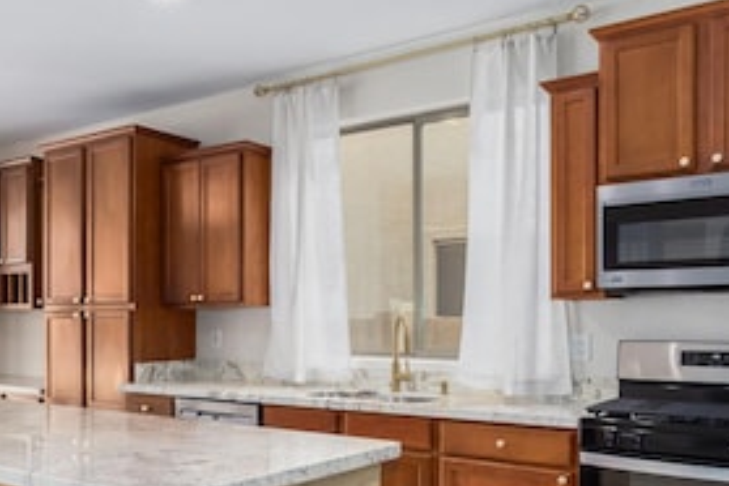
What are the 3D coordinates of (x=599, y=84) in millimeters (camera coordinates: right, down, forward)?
(937, -630, 3462)

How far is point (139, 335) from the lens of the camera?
15.6ft

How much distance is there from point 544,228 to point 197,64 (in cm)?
217

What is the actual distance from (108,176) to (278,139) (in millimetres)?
1127

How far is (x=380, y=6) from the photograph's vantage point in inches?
152

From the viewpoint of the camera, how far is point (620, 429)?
3076mm

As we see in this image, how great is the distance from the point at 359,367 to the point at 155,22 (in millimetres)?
2074

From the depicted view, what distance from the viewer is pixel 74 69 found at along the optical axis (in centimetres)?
461

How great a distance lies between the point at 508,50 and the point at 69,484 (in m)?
2.93

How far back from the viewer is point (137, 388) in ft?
15.1

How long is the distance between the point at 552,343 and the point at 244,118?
7.96 ft

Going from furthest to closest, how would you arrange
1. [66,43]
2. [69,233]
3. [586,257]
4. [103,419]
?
[69,233], [66,43], [586,257], [103,419]

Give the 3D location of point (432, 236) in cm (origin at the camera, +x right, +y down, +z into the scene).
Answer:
(35, -2, 443)

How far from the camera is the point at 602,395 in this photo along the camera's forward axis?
3654mm

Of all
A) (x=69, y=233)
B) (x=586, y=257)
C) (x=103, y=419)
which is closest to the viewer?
(x=103, y=419)

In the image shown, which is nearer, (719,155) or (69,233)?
(719,155)

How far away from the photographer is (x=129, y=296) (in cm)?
475

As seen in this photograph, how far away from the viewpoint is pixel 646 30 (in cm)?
334

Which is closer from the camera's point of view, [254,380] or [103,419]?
[103,419]

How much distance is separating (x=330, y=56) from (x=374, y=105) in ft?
1.24

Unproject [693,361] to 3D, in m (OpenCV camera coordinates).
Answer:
(1.30, 0.49, 3.37)

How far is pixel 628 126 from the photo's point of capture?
3.37 metres

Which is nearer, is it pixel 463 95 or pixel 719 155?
pixel 719 155
